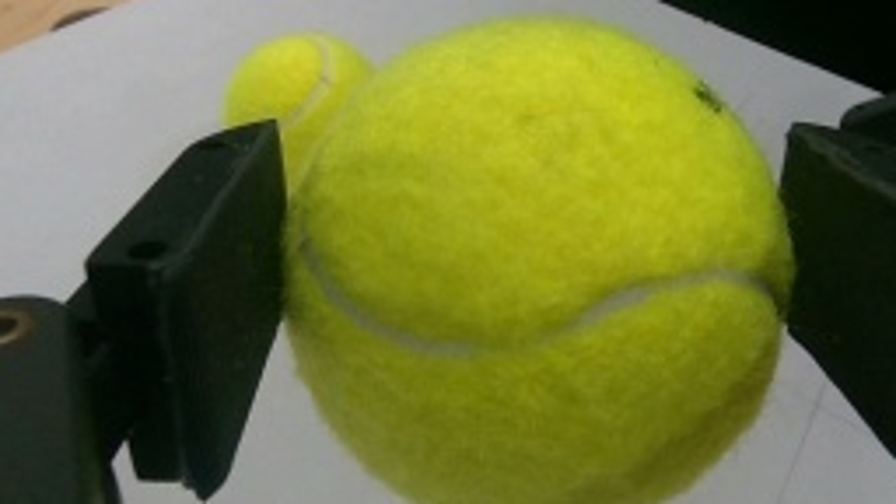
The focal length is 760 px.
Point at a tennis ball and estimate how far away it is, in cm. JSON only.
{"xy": [537, 243], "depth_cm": 8.6}
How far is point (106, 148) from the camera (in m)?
0.327
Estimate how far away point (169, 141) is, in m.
0.336
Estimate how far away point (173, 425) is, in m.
0.082
